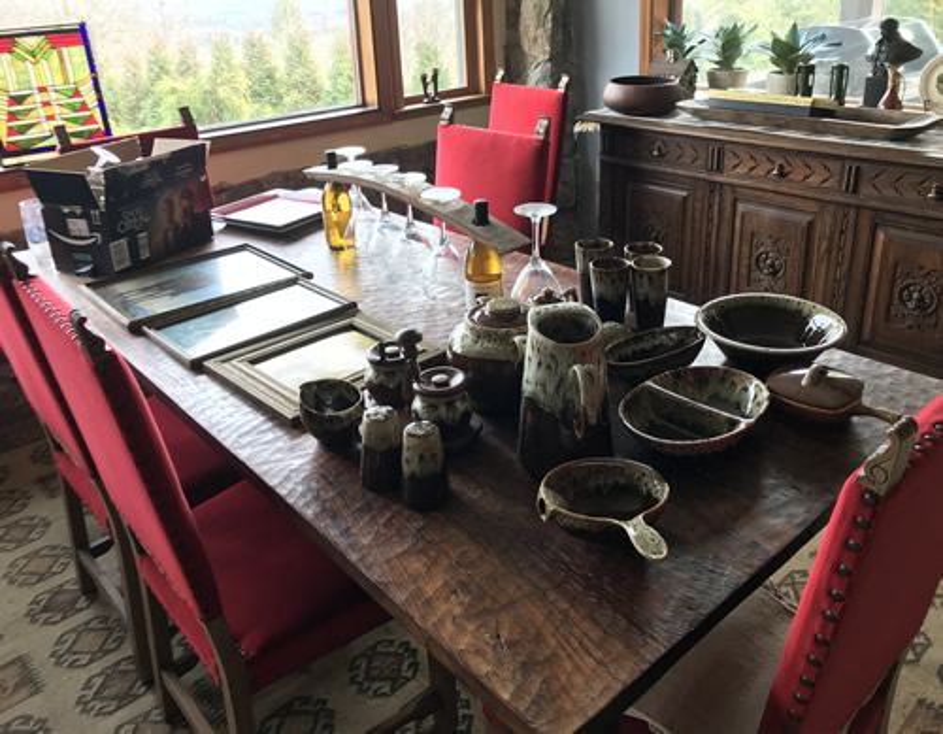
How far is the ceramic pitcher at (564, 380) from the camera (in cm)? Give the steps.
Edge pixels: (532, 306), (543, 477)
Actual size ≈ 23.1 cm
Size in the image = √((543 − 532)² + (477 − 306)²) = 171 px
Focal length ≈ 820 px
Depth = focal length × actual size / size in the image = 820 × 23.1 / 171 = 110.8 cm
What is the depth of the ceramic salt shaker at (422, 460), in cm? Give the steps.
Edge pixels: (421, 420), (426, 511)
Actual size ≈ 12.3 cm
Size in the image = √((426 − 421)² + (511 − 420)²) = 91 px
Depth = focal length × actual size / size in the image = 820 × 12.3 / 91 = 110.8 cm
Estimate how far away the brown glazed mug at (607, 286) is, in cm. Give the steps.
Edge pixels: (608, 256), (608, 322)
Actual size ≈ 11.8 cm
Size in the image = 322 − 256 = 66 px
Depth = focal length × actual size / size in the image = 820 × 11.8 / 66 = 146.6 cm
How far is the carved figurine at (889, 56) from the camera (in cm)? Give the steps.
Edge pixels: (915, 45), (863, 105)
Actual size ≈ 26.1 cm
Size in the image = √((915 − 863)² + (105 − 45)²) = 79 px
Depth = focal length × actual size / size in the image = 820 × 26.1 / 79 = 270.9 cm
